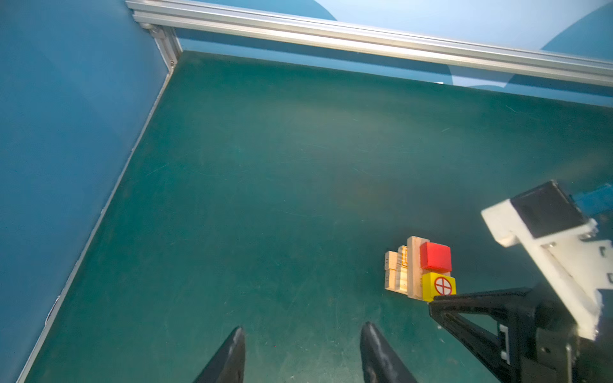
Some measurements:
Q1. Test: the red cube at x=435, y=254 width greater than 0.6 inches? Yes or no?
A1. yes

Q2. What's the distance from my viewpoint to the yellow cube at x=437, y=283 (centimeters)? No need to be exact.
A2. 24 centimeters

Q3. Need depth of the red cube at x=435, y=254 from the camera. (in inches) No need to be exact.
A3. 10 inches

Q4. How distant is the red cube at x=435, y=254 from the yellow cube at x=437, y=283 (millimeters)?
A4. 34 millimeters

